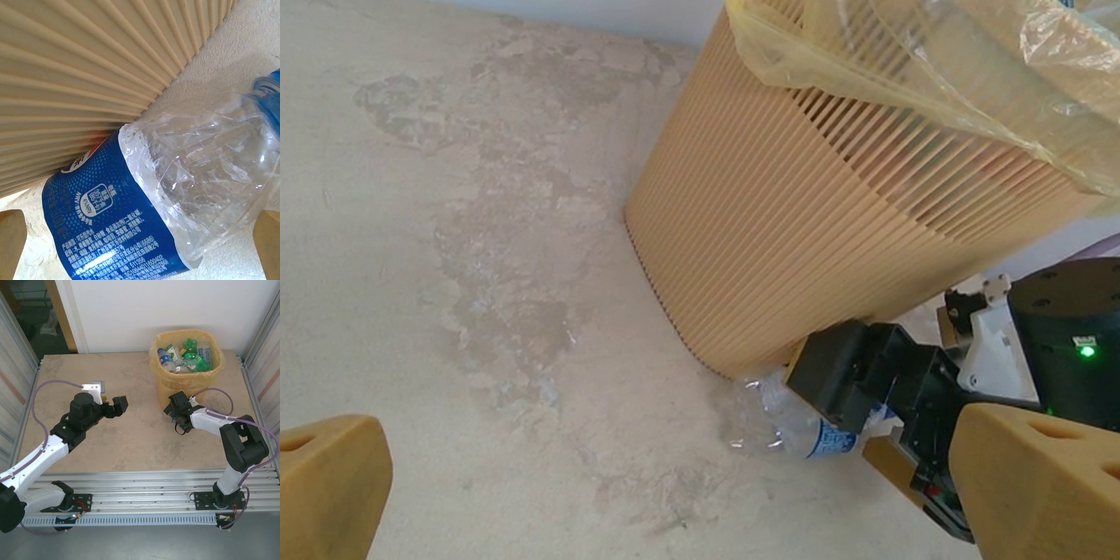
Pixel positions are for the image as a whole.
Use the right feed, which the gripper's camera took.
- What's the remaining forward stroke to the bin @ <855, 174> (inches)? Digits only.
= 7.5
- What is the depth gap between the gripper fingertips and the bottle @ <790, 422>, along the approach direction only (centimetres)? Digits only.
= 23.1
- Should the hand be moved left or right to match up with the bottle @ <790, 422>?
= right
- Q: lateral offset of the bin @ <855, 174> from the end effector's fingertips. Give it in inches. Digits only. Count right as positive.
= +3.7
